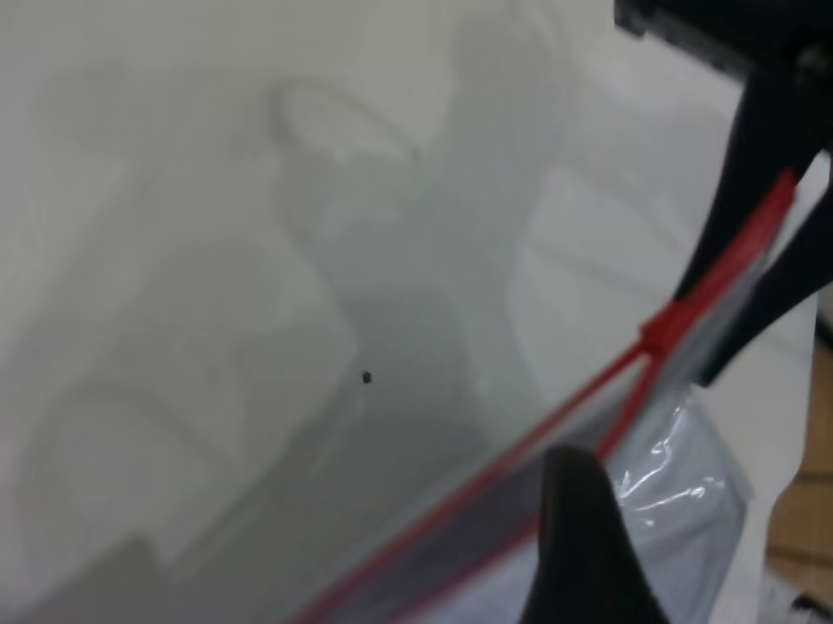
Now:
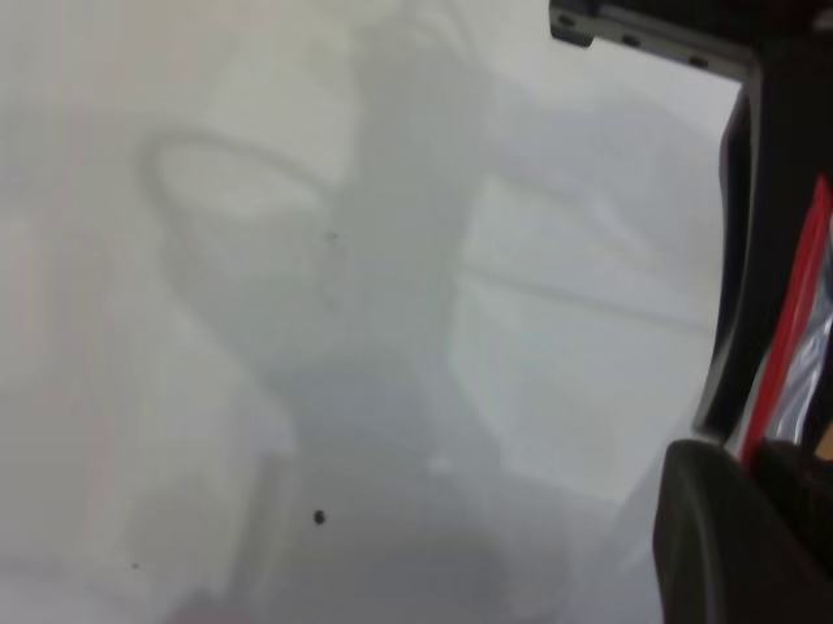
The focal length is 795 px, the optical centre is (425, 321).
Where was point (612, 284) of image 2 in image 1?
[650, 262]
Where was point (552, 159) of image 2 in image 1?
[614, 142]
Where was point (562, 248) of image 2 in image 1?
[609, 222]
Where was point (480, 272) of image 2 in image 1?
[531, 227]
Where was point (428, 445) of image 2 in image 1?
[460, 361]
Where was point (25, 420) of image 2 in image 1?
[138, 261]
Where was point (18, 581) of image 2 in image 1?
[115, 384]
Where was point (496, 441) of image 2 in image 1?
[520, 372]
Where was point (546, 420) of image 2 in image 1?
[568, 365]
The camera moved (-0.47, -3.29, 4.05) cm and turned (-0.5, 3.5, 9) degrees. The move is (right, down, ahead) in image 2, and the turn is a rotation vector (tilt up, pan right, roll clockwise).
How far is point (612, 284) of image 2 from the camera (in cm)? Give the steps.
Match in image 1: (650, 262)
Lens distortion: small
Without the rotation = (650, 262) rotated by (0.5, -3.5, -9) degrees = (586, 226)
Shift in y = 226 - 284 = -58 px
Pixels from centre = 226 - 321 = -95 px
Depth = (focal length * move down - pixels from centre * move ahead) / shift = (795 * (-3.29) - (-95) * 4.05) / (-58) = (-2615.55 - (-384.75)) / (-58) = -2230.8 / (-58) = 38.5 cm
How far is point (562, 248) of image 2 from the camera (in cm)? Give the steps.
Match in image 1: (609, 222)
Lens distortion: small
Without the rotation = (609, 222) rotated by (0.5, -3.5, -9) degrees = (541, 193)
Shift in y = 193 - 248 = -55 px
Pixels from centre = 193 - 321 = -128 px
Depth = (focal length * move down - pixels from centre * move ahead) / shift = (795 * (-3.29) - (-128) * 4.05) / (-55) = (-2615.55 - (-518.4)) / (-55) = -2097.15 / (-55) = 38.1 cm
